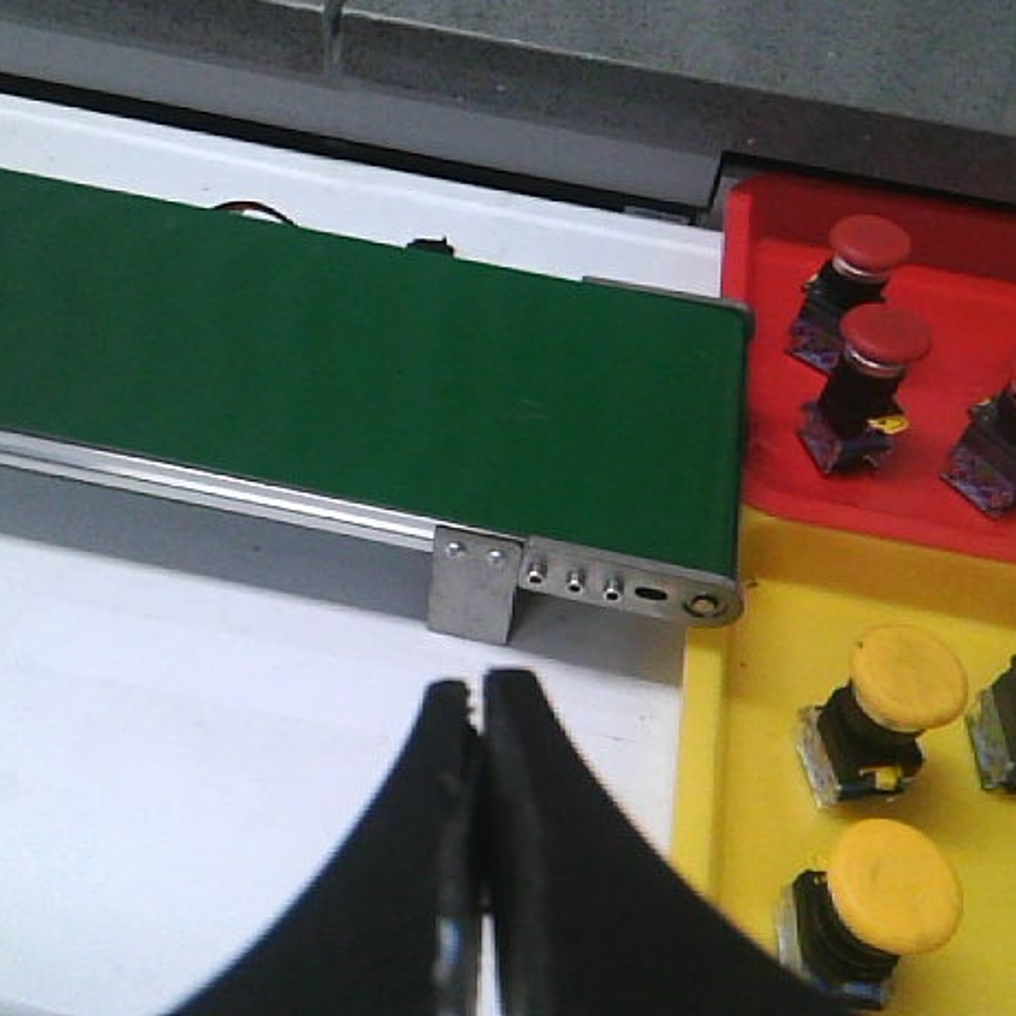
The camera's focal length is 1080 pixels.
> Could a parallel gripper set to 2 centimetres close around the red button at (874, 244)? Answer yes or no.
No
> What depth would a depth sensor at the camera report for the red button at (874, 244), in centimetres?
50 centimetres
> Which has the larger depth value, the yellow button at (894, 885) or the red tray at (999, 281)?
The red tray
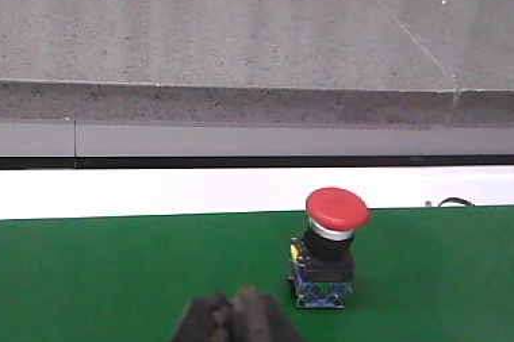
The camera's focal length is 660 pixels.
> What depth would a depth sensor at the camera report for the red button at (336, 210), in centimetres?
39 centimetres
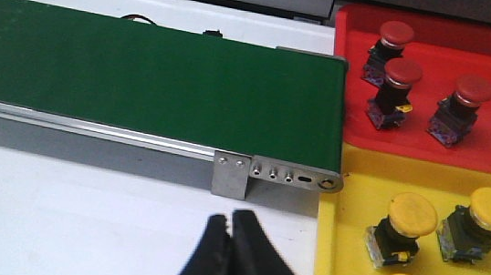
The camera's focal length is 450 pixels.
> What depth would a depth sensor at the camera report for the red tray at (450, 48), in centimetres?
61 centimetres
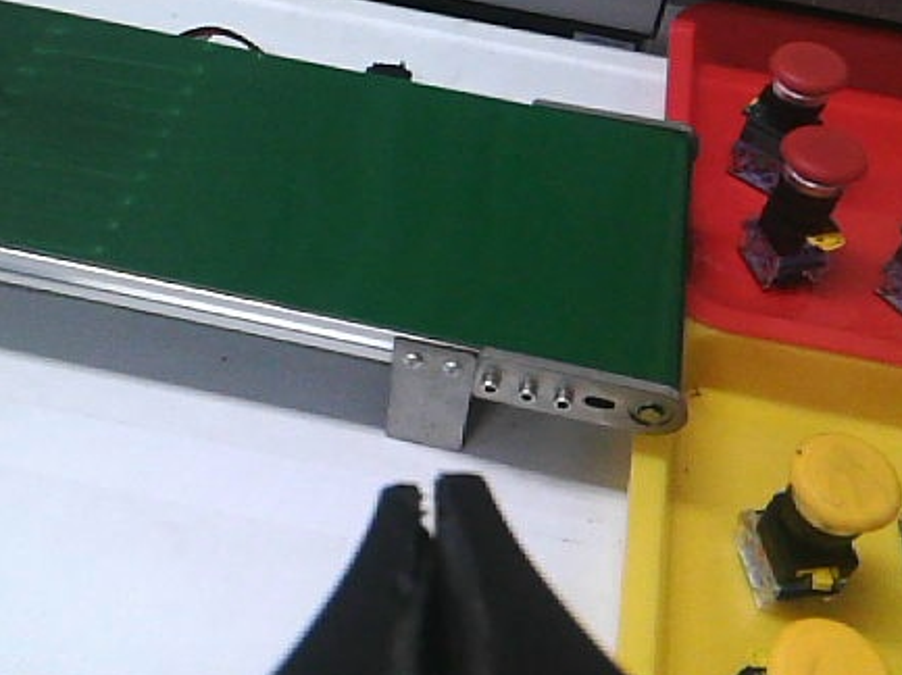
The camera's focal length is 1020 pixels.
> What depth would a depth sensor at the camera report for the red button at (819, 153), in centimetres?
46 centimetres
